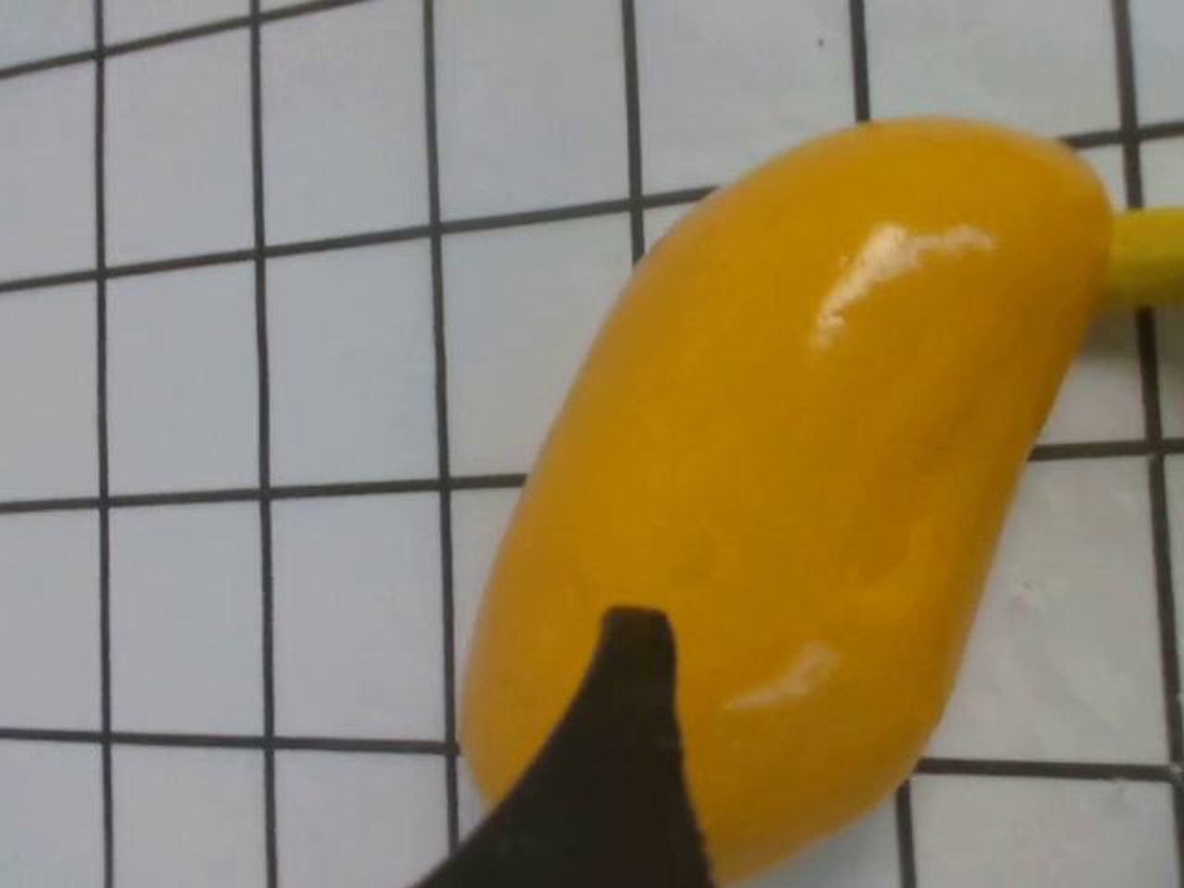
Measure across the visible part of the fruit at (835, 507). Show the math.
True span ≈ 6.3 cm
Edge pixels: (583, 365), (981, 589)
Span in pixels = √((981 − 583)² + (589 − 365)²) = 457 px
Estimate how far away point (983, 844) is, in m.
0.172
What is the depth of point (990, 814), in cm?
17.2
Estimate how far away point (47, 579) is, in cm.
24.0
